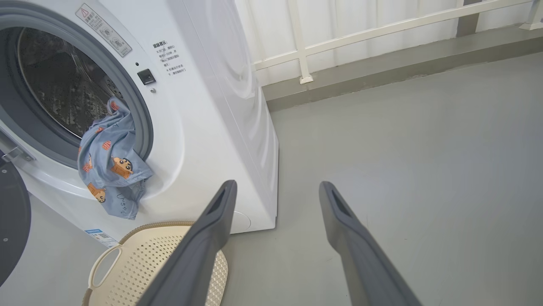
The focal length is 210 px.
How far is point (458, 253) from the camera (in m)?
0.359
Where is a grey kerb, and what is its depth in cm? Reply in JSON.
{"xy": [381, 72], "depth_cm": 87.6}
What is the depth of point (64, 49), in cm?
49.3
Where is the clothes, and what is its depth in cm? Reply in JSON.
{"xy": [110, 165], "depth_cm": 40.4}
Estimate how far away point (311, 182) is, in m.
0.613
